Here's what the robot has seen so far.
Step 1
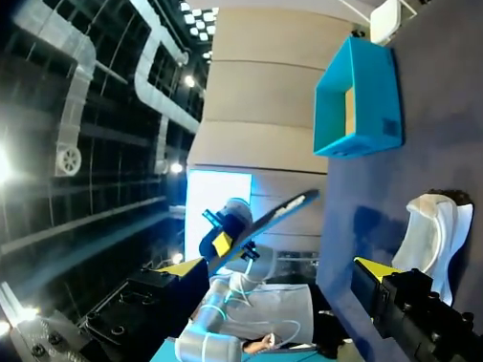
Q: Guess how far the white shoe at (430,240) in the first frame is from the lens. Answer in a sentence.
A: Seen from the camera, the white shoe at (430,240) in the first frame lies at a depth of 0.22 m.
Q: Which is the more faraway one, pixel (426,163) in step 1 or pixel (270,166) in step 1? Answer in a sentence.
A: When pixel (426,163) in step 1 and pixel (270,166) in step 1 are compared by camera distance, the farther is pixel (270,166) in step 1.
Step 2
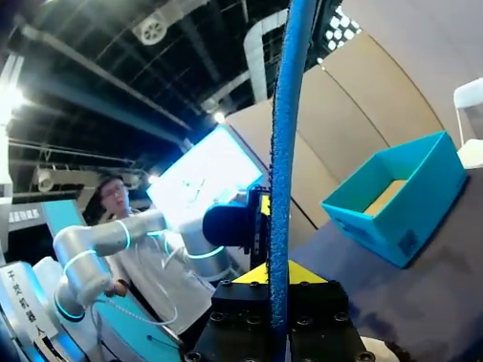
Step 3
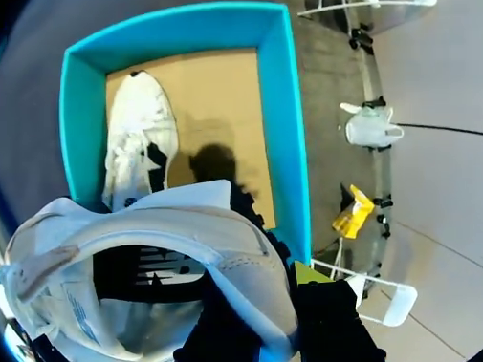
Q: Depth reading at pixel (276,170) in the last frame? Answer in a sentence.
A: By my estimate, pixel (276,170) in the last frame is 0.32 m from the camera.
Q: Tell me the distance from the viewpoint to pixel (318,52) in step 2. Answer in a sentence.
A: Looking through the camera, pixel (318,52) in step 2 is about 4.81 m away.
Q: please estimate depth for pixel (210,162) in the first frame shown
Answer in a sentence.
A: Looking through the camera, pixel (210,162) in the first frame shown is about 2.08 m away.
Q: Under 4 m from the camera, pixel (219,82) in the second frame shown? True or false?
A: False
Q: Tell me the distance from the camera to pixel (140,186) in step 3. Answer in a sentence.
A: Pixel (140,186) in step 3 is at a depth of 0.24 m.
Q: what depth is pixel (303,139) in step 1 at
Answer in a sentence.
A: Looking through the camera, pixel (303,139) in step 1 is about 2.19 m away.
